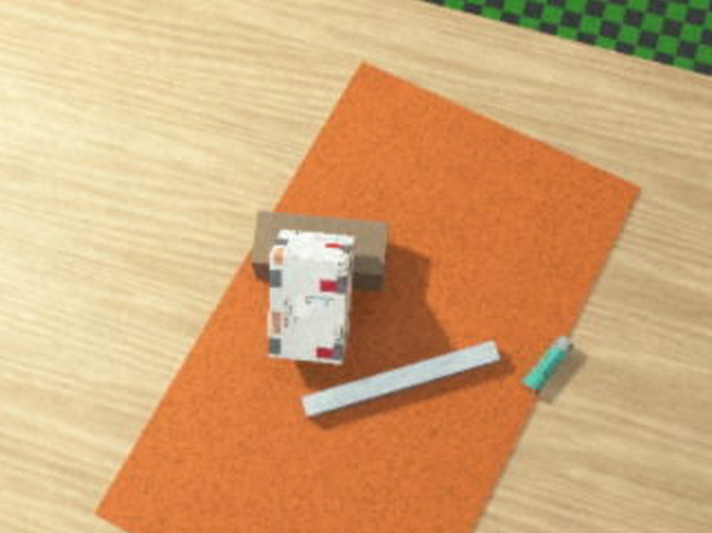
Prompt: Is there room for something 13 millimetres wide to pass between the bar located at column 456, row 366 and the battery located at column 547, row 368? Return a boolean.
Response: True

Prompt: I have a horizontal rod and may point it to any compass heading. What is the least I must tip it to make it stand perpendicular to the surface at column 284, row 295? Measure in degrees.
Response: 46

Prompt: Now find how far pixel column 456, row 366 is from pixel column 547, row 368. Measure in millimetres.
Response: 71

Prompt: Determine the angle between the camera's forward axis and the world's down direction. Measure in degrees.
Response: 21

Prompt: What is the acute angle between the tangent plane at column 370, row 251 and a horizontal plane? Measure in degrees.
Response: 0

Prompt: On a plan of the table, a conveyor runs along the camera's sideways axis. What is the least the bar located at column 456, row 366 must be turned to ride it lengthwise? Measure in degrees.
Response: 17

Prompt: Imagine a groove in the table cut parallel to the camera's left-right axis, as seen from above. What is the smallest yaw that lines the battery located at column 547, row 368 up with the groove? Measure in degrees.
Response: 50

